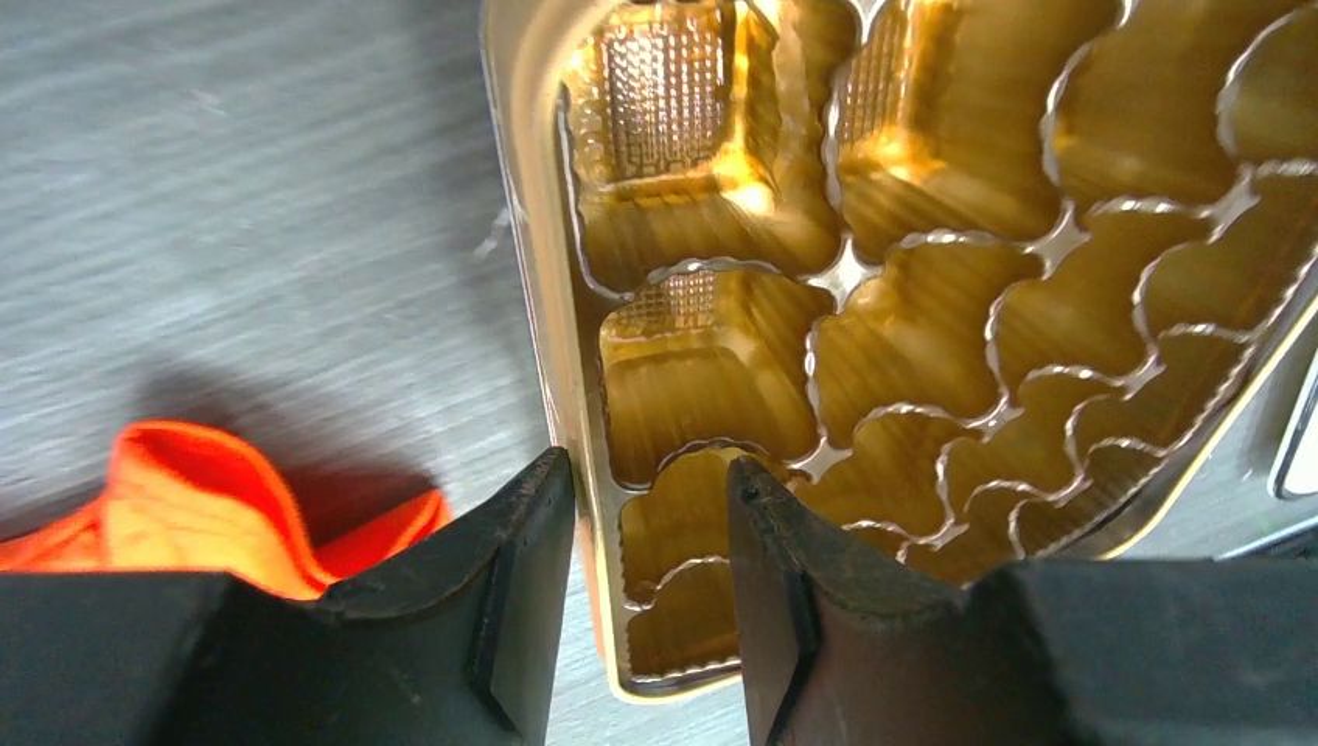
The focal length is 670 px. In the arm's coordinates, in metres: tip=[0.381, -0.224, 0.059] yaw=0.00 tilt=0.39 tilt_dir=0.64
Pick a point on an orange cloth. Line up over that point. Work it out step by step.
Orange cloth: at (195, 508)
Going straight down, the gripper lands at: (646, 453)
Offset right in the image ≈ -0.096 m
Offset up in the image ≈ -0.004 m
Image right, in the arm's axes = (cos(yaw), sin(yaw)) = (cos(0.00), sin(0.00)) = (1.000, 0.000)
Image up, in the arm's axes = (-sin(yaw), cos(yaw)) = (0.000, 1.000)
Move = offset right × image right + offset up × image up = -0.096 × (1.000, 0.000) + (-0.004) × (0.000, 1.000) = (-0.096, -0.004) m
Target = tip + move = (0.381, -0.224) + (-0.096, -0.004) = (0.285, -0.228) m
Length of the move = √((-0.096)² + (-0.004)²) = 0.096 m
Lined up before the move (within 0.02 m)? 0.096 ≥ 0.02, so no
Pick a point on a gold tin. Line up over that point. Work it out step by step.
Gold tin: at (917, 226)
Going straight down, the gripper lands at: (646, 453)
Offset right in the image ≈ 0.070 m
Offset up in the image ≈ 0.040 m
Image right, in the arm's axes = (cos(yaw), sin(yaw)) = (cos(0.00), sin(0.00)) = (1.000, 0.000)
Image up, in the arm's axes = (-sin(yaw), cos(yaw)) = (0.000, 1.000)
Move = offset right × image right + offset up × image up = 0.070 × (1.000, 0.000) + 0.040 × (0.000, 1.000) = (0.070, 0.040) m
Target = tip + move = (0.381, -0.224) + (0.070, 0.040) = (0.451, -0.184) m
Length of the move = √(0.070² + 0.040²) = 0.081 m
Lined up before the move (within 0.02 m)? 0.081 ≥ 0.02, so no
